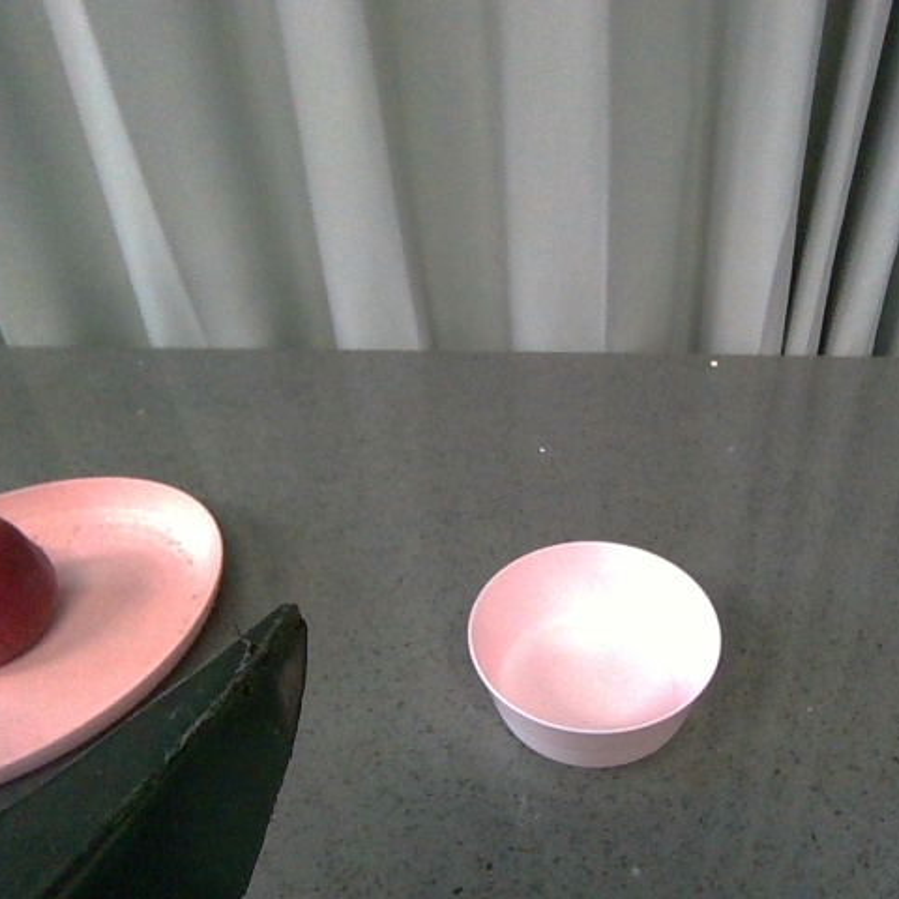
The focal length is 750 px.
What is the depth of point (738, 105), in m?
0.582
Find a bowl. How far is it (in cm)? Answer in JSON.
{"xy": [592, 635], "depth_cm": 41.8}
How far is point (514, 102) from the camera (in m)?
0.601
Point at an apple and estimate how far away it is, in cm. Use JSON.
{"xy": [4, 579], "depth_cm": 38.3}
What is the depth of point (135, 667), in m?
0.391
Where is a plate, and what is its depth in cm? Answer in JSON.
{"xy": [133, 547], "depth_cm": 47.5}
